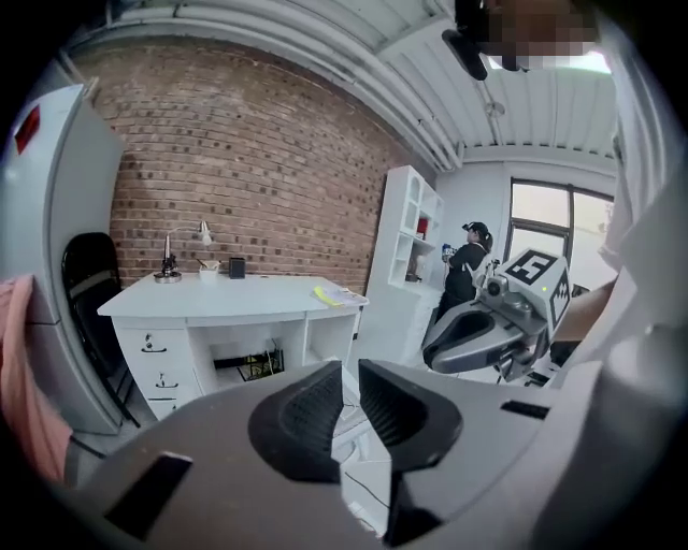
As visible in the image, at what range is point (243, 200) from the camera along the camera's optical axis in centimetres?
89.0

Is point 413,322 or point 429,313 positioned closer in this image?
point 413,322

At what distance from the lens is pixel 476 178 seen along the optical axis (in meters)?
1.818

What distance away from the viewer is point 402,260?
1668 mm

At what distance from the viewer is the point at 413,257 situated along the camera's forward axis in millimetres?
2091

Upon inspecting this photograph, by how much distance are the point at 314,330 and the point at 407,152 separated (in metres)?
2.344

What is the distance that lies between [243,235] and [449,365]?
1194 mm

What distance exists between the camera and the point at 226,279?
0.819 meters

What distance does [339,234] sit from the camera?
4.663 feet

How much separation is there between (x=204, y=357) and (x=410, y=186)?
2.023 m

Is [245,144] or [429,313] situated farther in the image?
[429,313]

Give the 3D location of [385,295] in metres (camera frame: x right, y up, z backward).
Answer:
(0.368, -0.182, -1.537)

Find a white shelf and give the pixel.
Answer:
(415, 241)

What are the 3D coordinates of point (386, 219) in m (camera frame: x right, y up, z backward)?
(0.390, 0.574, -1.541)

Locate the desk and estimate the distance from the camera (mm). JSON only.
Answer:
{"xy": [227, 295], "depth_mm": 636}

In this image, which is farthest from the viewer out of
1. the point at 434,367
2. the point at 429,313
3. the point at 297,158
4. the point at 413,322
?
the point at 429,313

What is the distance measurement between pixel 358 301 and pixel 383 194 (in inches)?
52.10

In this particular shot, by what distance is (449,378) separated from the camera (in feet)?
0.218

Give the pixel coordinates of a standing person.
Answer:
(464, 270)

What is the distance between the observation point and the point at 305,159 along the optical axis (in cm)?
105.4
